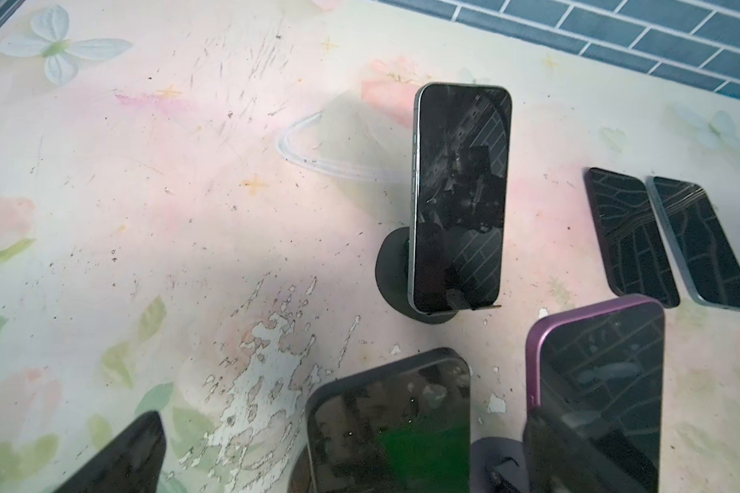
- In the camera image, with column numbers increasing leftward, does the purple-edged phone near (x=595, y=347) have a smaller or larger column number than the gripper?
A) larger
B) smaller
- B
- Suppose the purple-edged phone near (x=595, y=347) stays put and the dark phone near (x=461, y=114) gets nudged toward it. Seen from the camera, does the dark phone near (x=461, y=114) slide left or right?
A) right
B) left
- A
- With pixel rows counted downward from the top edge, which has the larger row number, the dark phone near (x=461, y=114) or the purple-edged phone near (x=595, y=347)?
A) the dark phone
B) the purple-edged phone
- B
